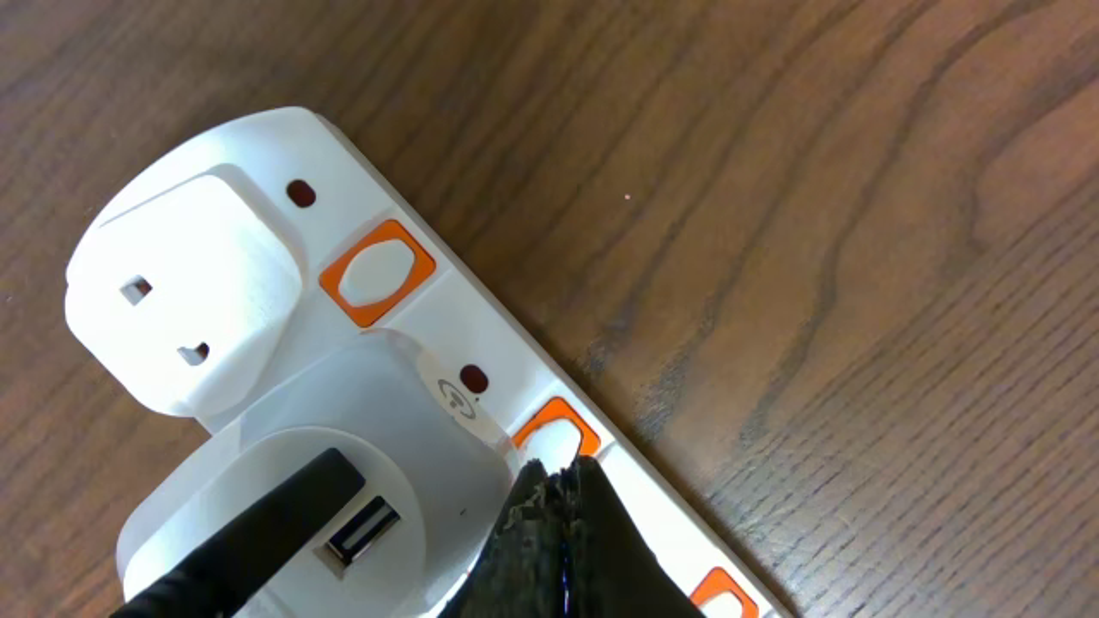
Input: If you read the photo like a line of Hebrew text, does the white plug come after or before the middle?
Output: after
Input: Claim one: the white plug sits left of the orange switch. Claim two: the white plug sits right of the orange switch. Which claim is false, the second claim or the first claim?
Output: the second claim
Input: If the strip had been mistakenly moved to exactly where the round white adapter is, which way would it need to go back in the image, left or right?
Output: right
Input: If a sideways scanning beam hits the strip after the round white adapter, is it travelling toward the left or right?
Output: right
